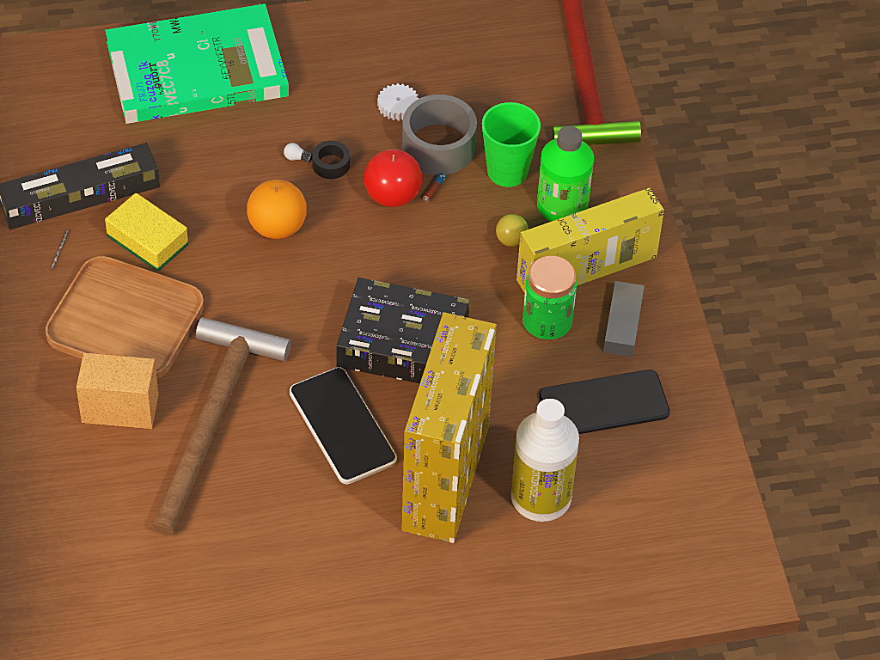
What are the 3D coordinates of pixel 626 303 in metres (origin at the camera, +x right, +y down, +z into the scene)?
(0.223, -0.031, 3.065)

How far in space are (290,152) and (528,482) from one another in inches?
23.48

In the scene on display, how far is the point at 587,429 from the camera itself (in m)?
2.974

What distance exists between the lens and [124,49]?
10.791ft

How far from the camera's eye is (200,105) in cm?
325.1

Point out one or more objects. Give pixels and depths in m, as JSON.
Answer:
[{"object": "bulb", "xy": [296, 153], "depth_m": 3.200}, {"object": "ball", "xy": [510, 229], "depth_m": 3.112}]

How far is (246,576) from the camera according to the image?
9.359ft

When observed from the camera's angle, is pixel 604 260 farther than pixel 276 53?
No

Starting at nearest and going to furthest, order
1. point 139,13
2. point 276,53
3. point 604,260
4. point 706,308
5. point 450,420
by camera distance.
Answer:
point 450,420, point 604,260, point 276,53, point 706,308, point 139,13

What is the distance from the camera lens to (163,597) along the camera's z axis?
9.296 feet

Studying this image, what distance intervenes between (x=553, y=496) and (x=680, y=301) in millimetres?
361

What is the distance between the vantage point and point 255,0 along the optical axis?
14.491ft

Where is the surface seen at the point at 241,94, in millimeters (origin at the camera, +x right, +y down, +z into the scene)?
(-253, -300, 3253)

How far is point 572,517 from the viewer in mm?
2910

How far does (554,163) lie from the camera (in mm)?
3093

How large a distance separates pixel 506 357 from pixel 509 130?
32.0 cm

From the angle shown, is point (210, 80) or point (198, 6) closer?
point (210, 80)

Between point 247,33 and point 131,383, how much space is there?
1.981 ft
